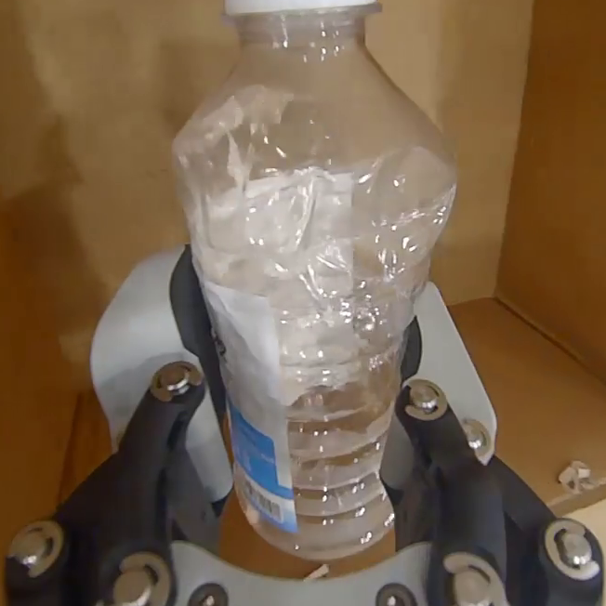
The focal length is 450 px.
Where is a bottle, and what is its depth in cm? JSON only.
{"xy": [317, 186], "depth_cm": 8.2}
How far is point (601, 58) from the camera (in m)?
0.197
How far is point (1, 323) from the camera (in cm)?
18.3
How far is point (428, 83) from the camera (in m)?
0.234
